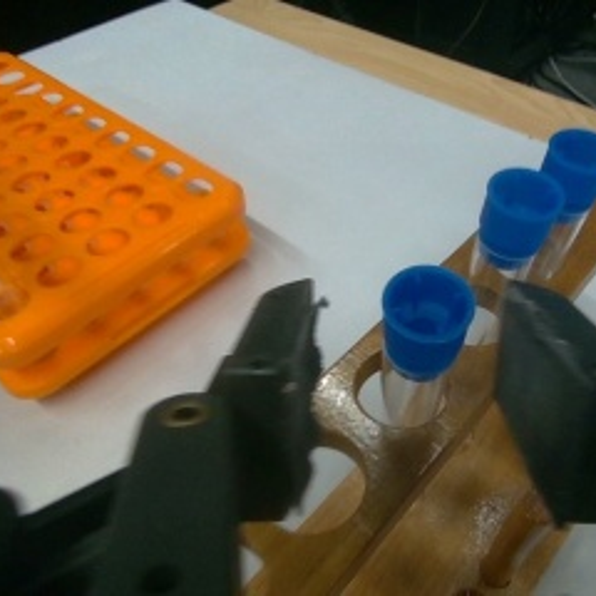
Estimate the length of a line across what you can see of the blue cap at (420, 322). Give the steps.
Physical size ~ 1.2 cm
Endpoints: (386, 322), (468, 322)
Size in the image = 468 - 386 = 82 px
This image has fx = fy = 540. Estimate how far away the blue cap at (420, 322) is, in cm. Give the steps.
Depth = focal length * physical size / size in the image = 540 * 1.2 / 82 = 7.9 cm
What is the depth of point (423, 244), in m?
0.287
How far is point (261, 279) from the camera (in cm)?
27.4
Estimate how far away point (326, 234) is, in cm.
29.5
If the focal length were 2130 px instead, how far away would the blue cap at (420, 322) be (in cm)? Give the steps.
Depth = focal length * physical size / size in the image = 2130 * 1.2 / 82 = 31.2 cm
